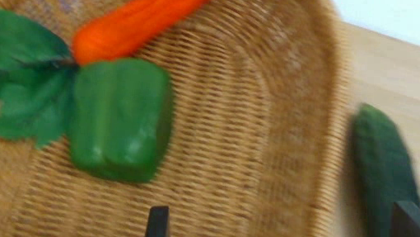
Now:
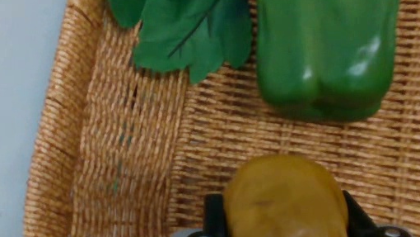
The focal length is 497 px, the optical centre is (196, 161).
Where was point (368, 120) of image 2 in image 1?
[154, 182]
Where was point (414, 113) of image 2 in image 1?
[185, 180]
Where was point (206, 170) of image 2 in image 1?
[38, 213]
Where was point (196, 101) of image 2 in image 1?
[37, 161]
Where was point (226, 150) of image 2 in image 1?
[55, 199]
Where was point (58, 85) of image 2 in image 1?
out of view
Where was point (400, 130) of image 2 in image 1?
[175, 190]
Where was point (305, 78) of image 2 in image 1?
[96, 152]
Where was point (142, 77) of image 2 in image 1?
out of view
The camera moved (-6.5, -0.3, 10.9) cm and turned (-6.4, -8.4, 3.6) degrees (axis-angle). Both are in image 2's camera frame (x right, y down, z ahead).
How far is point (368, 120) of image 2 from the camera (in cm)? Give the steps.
Same point in image 1: (154, 182)
Lens distortion: small
Without the rotation = (154, 182) rotated by (6.4, 8.4, -3.6) degrees = (227, 127)
Disparity in x = 227 - 368 = -141 px
Pixels from centre = 227 - 196 = 31 px
Depth = (focal length * move right - pixels from centre * move ahead) / disparity = (497 * (-6.5) - 31 * 10.9) / (-141) = (-3230.5 - 337.9) / (-141) = -3568.4 / (-141) = 25.3 cm
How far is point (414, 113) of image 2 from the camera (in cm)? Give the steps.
Same point in image 1: (185, 180)
Lens distortion: small
Without the rotation = (185, 180) rotated by (6.4, 8.4, -3.6) degrees = (258, 123)
Disparity in x = 258 - 414 = -156 px
Pixels from centre = 258 - 196 = 62 px
Depth = (focal length * move right - pixels from centre * move ahead) / disparity = (497 * (-6.5) - 62 * 10.9) / (-156) = (-3230.5 - 675.8) / (-156) = -3906.3 / (-156) = 25.0 cm
